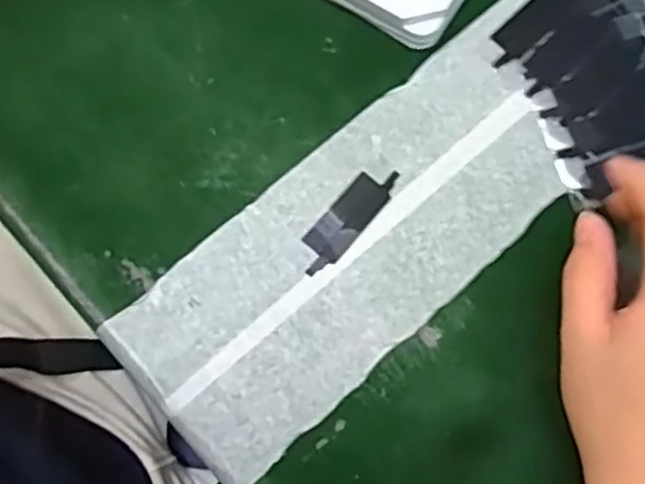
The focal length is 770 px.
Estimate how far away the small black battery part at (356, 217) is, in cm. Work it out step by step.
Edges: (393, 171), (304, 272)
Physical size ≈ 6.0 cm
Apparent size = √((393 - 304)² + (272 - 171)²) = 135 px
Distance = focal length · physical size / apparent size = 770 · 6.0 / 135 = 34.2 cm
